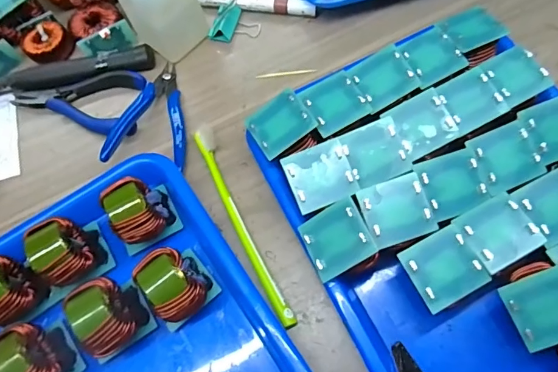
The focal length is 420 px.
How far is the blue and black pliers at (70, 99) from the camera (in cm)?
39.7
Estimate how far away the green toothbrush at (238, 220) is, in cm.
34.2
